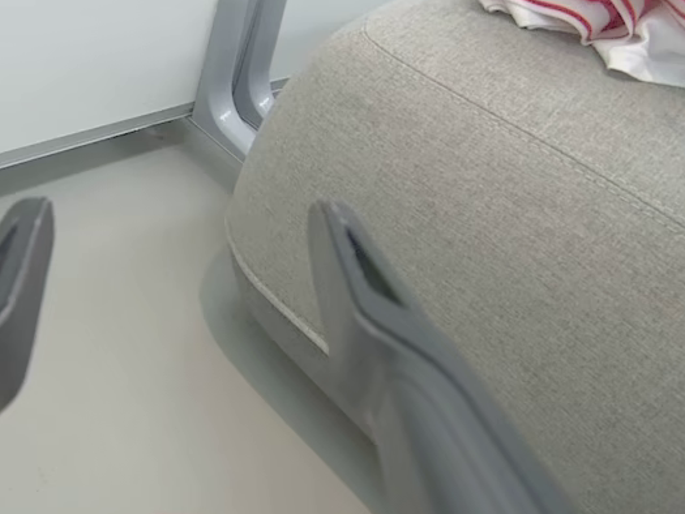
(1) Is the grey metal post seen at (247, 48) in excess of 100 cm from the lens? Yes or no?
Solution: no
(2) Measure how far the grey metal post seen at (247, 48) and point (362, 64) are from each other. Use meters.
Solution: About 0.369 m apart.
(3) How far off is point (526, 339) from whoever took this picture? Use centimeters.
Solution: Somewhere near 40.9 cm.
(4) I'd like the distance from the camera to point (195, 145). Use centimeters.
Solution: Around 82.5 cm.
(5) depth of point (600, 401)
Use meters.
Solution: 0.400 m.
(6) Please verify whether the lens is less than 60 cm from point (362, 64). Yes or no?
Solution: yes
